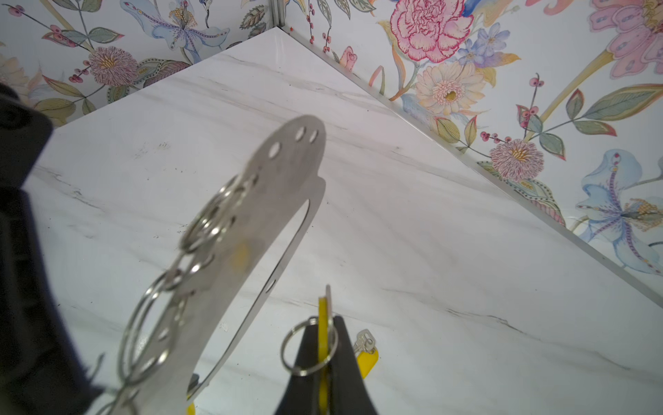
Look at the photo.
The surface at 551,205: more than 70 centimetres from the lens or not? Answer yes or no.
no

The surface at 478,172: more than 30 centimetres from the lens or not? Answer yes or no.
yes

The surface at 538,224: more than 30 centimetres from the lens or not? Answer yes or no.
yes

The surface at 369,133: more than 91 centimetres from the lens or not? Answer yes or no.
no

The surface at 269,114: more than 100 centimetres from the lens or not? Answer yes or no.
no

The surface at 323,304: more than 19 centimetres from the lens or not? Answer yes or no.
no

